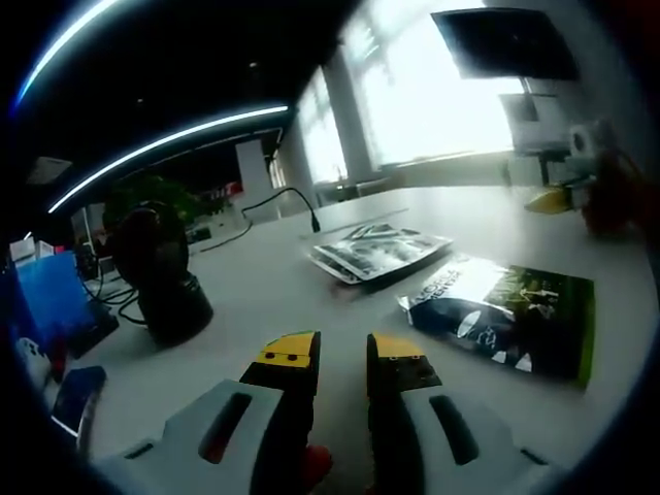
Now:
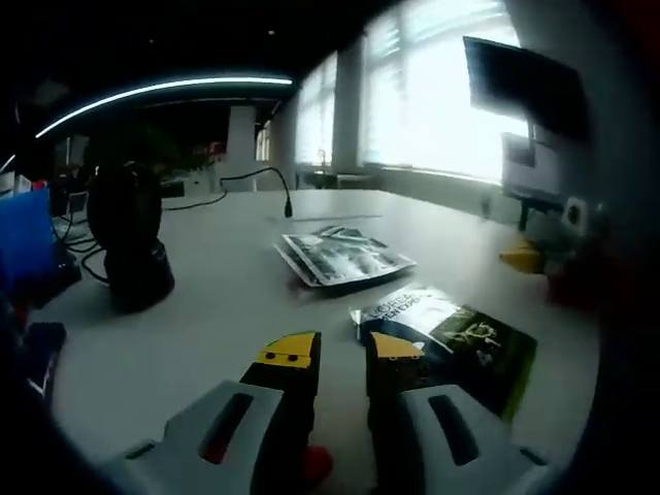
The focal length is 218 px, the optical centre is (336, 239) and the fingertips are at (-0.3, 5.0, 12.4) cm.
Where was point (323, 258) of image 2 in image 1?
[358, 256]
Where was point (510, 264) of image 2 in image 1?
[541, 212]
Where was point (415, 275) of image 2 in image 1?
[454, 251]
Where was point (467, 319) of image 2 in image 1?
[518, 278]
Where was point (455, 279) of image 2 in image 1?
[495, 245]
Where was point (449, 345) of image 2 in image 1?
[507, 307]
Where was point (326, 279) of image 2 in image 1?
[366, 275]
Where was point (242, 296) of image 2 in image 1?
[284, 308]
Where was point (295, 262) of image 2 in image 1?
[331, 266]
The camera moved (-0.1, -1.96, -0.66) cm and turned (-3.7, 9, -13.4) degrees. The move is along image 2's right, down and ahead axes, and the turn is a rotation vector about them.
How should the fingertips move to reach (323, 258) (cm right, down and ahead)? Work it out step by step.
Match in image 1: (358, 256)
Lens distortion: small
With the camera's turn undone = (358, 256) rotated by (3.7, -9, 13.4) degrees = (321, 243)
Disparity in y = 243 − 258 = -15 px
Pixels from centre = 243 − 239 = 4 px
Depth = (focal length × move down − pixels from centre × move ahead) / disparity = (218 × (-1.96) − 4 × (-0.66)) / (-15) = (-427.28 − (-2.64)) / (-15) = -424.64 / (-15) = 28.3 cm
Right of the camera = (x − centre x) × depth / focal length = (323 − 336) × 28.3 / 218 = -1.7 cm
Down from the camera = (y − centre y) × depth / focal length = (258 − 239) × 28.3 / 218 = 2.5 cm
From the fingertips = (right, down, depth) − fingertips = (-1.7, 2.5, 28.3) − (-0.3, 5.0, 12.4) = (-1.4, -2.5, 15.9) cm
Would the fingertips close on that exact spot? no
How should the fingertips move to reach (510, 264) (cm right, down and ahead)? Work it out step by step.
Match in image 1: (541, 212)
Lens distortion: too large to triangulate
Depth ≈ 21.1 cm
Right of the camera ≈ 22.2 cm
Down from the camera ≈ 3.2 cm
From the fingertips = (right, down, depth) − fingertips = (22.2, 3.2, 21.1) − (-0.3, 5.0, 12.4) = (22.5, -1.8, 8.7) cm
Would the fingertips close on that exact spot? no
